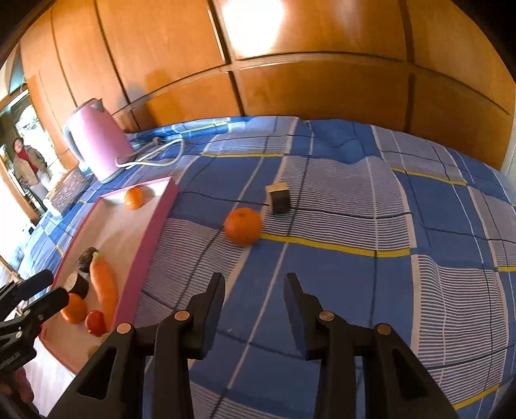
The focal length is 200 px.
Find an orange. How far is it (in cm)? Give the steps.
Location: (242, 224)
Endpoints: (223, 227), (262, 227)
Apparent size = 262 - 223 = 39 px
True size ~ 3.9 cm
Depth = focal length * true size / apparent size = 200 * 3.9 / 39 = 20.0 cm
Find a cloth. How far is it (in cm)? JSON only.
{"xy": [396, 228], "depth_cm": 17.2}
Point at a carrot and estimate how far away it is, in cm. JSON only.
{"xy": [101, 274], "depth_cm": 18.2}
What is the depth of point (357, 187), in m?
0.232
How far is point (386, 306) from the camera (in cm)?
13.2
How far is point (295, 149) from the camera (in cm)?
30.8
